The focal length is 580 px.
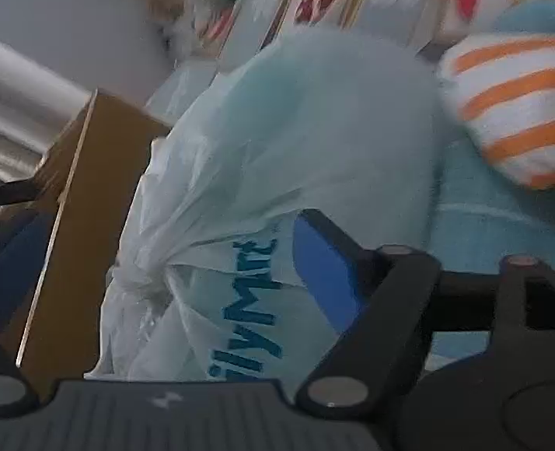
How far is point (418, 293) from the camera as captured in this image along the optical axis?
88 millimetres

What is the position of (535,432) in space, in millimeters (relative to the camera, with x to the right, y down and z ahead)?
(28, 24, 56)

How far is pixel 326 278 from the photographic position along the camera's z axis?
11.4cm

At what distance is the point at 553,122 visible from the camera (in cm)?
16.3

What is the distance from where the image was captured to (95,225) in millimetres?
395

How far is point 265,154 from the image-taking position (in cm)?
25.7

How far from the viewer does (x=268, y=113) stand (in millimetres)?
260

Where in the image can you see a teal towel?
[493, 218]

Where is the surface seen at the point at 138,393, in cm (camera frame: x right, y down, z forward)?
(-1.4, 1.9, 6.1)

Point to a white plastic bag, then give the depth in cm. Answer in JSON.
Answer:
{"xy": [276, 146], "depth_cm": 25.7}

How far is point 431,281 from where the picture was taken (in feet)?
0.301

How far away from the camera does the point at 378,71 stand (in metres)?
0.259

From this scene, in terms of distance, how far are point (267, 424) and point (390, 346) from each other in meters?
0.022

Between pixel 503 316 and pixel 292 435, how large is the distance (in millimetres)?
37

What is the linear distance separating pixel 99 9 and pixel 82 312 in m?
1.727
